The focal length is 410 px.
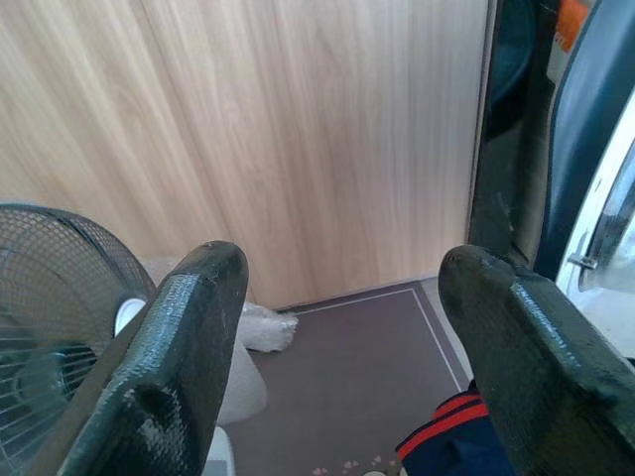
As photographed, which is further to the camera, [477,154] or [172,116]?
[477,154]

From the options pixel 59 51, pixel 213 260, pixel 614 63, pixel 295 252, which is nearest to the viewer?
pixel 213 260

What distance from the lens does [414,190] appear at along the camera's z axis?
75.2 centimetres

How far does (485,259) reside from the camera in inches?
3.39

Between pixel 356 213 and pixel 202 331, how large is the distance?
69.7cm

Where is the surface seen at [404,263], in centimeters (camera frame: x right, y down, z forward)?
(17.6, 5.5, 86.4)

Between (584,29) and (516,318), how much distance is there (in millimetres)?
304

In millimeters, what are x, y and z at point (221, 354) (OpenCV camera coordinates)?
(-21, 24, 81)

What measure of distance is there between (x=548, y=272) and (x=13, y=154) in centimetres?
69.1

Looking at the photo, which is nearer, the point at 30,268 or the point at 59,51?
the point at 30,268

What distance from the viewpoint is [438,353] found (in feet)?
2.586

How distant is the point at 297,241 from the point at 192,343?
0.706 m

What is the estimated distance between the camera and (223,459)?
2.071ft

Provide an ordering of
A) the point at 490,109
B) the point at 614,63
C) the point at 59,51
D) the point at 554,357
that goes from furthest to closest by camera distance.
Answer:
the point at 490,109
the point at 59,51
the point at 614,63
the point at 554,357

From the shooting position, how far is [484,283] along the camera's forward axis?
3.18 inches

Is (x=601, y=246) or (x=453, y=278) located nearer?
(x=453, y=278)

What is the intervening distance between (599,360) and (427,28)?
61.9cm

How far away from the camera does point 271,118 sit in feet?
2.011

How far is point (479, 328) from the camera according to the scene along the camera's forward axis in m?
0.084

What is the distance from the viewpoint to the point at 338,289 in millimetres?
872

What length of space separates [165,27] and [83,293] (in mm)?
348

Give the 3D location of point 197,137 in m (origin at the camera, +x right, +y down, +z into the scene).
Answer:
(-0.190, -0.153, 0.608)

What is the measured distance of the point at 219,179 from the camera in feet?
2.155
